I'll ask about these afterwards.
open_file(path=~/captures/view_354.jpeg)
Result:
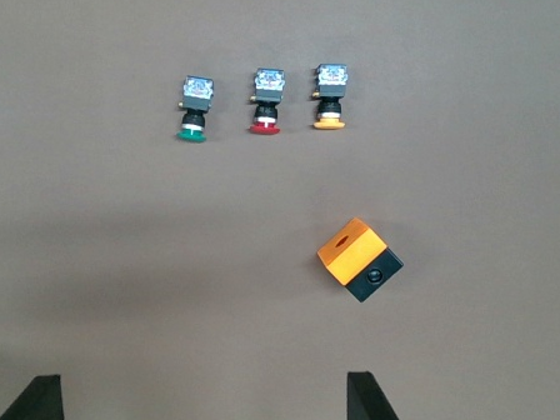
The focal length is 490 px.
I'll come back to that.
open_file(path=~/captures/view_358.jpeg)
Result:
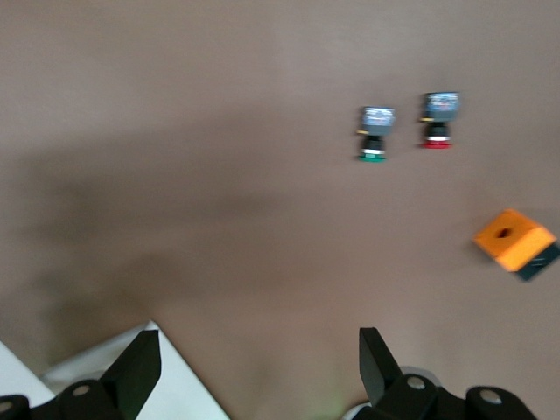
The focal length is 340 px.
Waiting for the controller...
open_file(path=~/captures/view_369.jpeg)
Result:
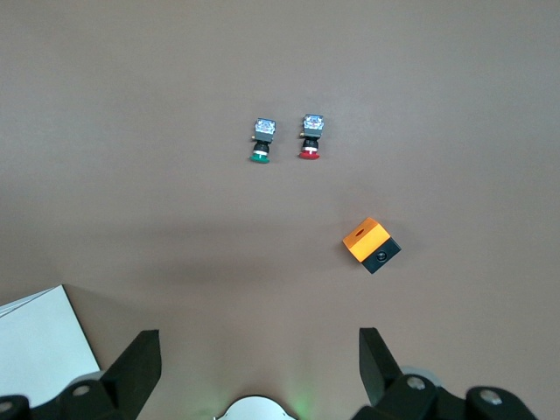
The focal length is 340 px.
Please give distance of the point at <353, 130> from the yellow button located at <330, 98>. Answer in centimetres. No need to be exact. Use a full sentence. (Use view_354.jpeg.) The point at <353, 130> and the yellow button located at <330, 98> sit about 6 centimeters from each other.
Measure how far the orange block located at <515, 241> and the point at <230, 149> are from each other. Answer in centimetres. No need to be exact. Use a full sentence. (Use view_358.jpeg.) Between the orange block located at <515, 241> and the point at <230, 149>, the distance is 44 centimeters.
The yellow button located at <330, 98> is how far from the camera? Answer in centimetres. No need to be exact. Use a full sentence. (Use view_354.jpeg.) From the lens, the yellow button located at <330, 98> is about 63 centimeters away.
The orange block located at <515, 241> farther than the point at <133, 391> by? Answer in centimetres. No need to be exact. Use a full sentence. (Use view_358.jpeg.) Subtracting the depth of the point at <133, 391> from that of the orange block located at <515, 241> gives 36 centimeters.
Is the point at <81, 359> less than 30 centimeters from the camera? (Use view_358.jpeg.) no
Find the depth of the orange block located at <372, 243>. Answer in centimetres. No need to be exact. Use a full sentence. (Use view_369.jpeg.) Seen from the camera, the orange block located at <372, 243> lies at a depth of 60 centimeters.
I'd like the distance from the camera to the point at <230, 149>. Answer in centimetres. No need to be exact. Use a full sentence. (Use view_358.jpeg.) The range from the camera to the point at <230, 149> is 52 centimeters.
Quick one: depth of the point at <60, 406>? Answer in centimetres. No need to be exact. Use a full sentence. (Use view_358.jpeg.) The distance between the lens and the point at <60, 406> is 10 centimeters.
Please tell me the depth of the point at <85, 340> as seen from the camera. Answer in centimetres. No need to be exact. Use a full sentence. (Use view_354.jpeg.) From where the picture was taken, the point at <85, 340> is about 67 centimeters away.
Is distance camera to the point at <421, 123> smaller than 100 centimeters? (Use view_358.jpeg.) yes
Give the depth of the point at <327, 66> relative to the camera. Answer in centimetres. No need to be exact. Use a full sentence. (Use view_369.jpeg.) The point at <327, 66> lies at roughly 64 centimeters from the camera.
